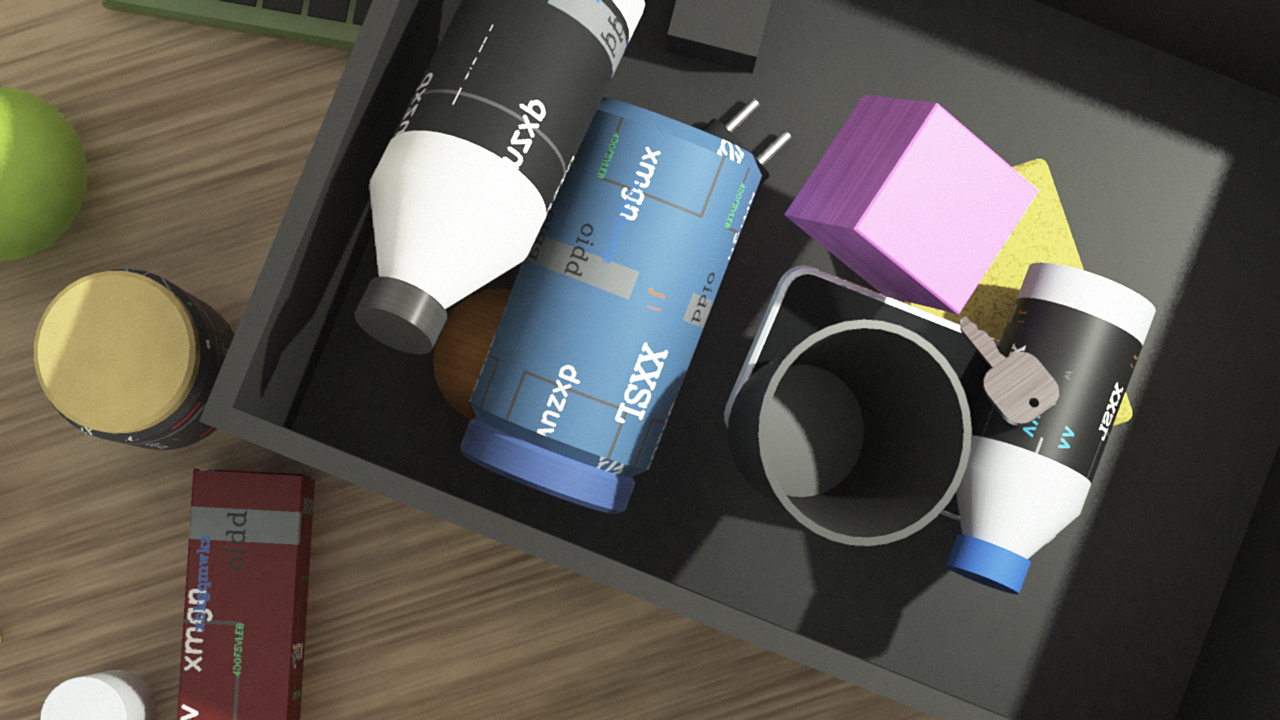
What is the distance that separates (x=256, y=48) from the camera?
1129mm

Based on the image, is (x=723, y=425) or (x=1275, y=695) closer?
(x=1275, y=695)

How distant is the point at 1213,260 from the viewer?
1122 millimetres

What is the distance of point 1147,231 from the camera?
112.2 centimetres

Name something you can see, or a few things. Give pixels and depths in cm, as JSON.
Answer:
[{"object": "bottle", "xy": [1061, 443], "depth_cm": 102.2}, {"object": "block", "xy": [912, 202], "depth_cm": 98.3}]

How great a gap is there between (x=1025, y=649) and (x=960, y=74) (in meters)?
0.241

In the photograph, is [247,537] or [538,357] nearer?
[538,357]

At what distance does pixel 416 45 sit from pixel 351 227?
77 millimetres

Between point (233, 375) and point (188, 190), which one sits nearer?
point (233, 375)

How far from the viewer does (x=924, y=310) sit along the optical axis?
1.088 metres

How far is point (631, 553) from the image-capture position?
1.112 meters

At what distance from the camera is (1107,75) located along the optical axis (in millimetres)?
1127

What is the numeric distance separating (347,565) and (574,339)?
182 mm

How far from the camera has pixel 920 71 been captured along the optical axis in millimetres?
1127

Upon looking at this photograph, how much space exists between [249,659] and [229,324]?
14.4 cm

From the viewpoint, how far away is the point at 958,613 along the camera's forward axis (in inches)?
43.72

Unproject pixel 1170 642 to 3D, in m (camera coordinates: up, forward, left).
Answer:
(-0.116, 1.110, -0.219)

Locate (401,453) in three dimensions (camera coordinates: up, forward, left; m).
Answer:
(-0.039, 1.114, 0.099)
